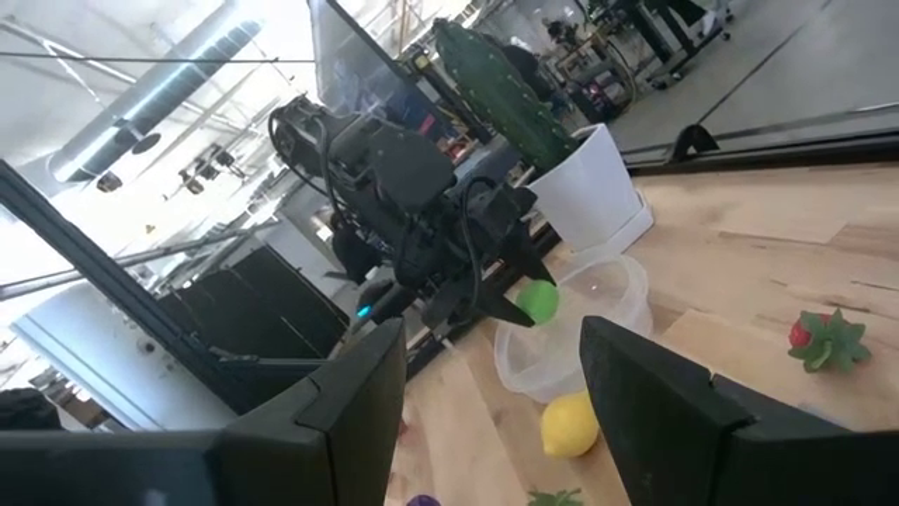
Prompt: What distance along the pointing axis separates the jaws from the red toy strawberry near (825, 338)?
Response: Roughly 13.1 centimeters.

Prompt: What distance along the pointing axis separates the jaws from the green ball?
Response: Roughly 33.2 centimeters.

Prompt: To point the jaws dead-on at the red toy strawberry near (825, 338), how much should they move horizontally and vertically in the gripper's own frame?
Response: Right: 20.4 centimeters / down: 8.0 centimeters.

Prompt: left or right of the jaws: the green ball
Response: Right.

